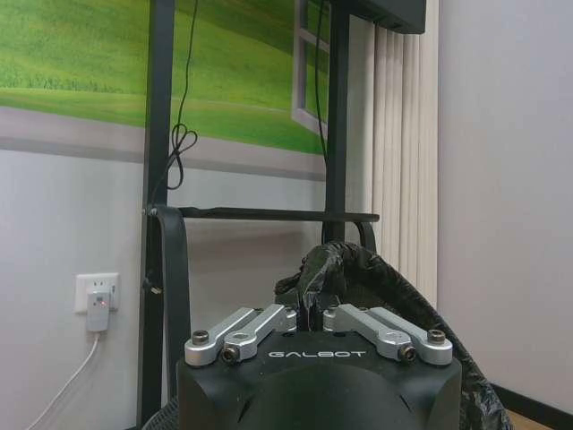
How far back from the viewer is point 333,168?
1.031 metres

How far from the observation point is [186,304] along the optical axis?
61.7 cm

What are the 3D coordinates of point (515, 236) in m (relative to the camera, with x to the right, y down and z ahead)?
(0.707, 0.051, 1.091)

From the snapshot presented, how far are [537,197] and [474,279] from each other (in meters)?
0.323

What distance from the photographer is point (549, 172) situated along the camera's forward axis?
101.8cm

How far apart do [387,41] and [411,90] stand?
176mm

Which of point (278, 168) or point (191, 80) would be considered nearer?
point (191, 80)

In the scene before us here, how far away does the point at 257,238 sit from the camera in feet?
3.350

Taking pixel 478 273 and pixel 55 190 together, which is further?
pixel 478 273

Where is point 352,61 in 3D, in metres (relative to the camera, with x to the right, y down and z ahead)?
(0.206, -0.511, 1.128)

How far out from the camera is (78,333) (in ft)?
2.522

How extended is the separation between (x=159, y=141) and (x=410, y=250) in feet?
2.815

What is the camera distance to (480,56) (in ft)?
3.844

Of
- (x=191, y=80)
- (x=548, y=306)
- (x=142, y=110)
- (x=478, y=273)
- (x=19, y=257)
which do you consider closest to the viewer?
(x=19, y=257)

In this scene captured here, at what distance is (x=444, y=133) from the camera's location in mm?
1272

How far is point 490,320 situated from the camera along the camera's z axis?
1149mm

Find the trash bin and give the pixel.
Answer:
(395, 288)

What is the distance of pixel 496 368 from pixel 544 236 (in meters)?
0.451
